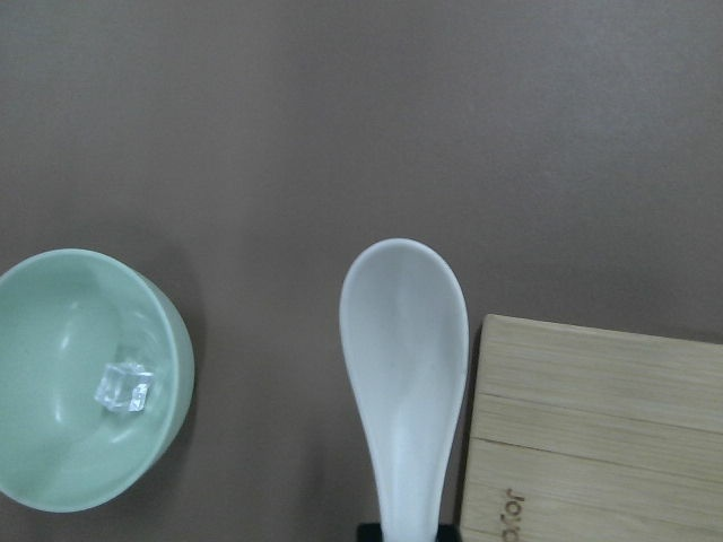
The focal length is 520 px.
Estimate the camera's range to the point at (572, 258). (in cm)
Roughly 28.3 centimetres from the viewpoint.
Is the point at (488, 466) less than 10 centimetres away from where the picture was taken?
no
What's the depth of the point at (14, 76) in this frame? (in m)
I'd estimate 0.368 metres.
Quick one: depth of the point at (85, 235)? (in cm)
Depth: 34.2 centimetres.
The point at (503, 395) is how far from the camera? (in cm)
I'd say 26.7 centimetres.
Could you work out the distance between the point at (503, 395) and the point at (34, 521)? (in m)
It's about 0.298 metres.
